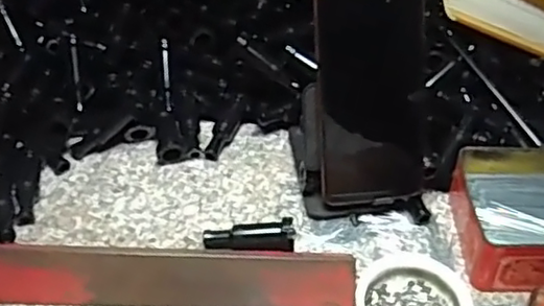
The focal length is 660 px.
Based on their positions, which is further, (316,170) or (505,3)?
(505,3)

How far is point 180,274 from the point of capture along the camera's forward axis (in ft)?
1.511

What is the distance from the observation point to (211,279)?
0.459 metres

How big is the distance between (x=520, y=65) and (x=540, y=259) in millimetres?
231

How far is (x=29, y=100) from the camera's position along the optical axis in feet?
1.914

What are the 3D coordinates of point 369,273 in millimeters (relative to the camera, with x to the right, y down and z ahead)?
(66, 82, 452)

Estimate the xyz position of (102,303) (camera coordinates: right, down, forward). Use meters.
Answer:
(-0.115, 0.102, 0.461)

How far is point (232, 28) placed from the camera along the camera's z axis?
1.893 feet

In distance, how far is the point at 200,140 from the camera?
0.575 meters

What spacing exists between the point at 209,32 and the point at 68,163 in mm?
165

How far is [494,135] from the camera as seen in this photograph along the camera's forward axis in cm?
53.2

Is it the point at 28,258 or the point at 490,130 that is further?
the point at 490,130

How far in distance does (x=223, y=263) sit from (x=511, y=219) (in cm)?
21.7

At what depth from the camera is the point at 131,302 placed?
0.461 meters

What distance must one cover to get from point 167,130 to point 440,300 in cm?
26.4

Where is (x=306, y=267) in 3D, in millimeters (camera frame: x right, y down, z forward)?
(24, 79, 457)

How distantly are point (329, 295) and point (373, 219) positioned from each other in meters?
0.088

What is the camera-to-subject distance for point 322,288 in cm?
45.3

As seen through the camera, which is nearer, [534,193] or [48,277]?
[48,277]

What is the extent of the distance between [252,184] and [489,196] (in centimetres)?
18.9

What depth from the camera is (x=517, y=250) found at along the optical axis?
44.5cm

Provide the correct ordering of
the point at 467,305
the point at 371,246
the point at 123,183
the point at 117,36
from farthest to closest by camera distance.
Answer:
1. the point at 117,36
2. the point at 123,183
3. the point at 371,246
4. the point at 467,305

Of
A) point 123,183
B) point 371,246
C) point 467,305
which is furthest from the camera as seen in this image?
point 123,183
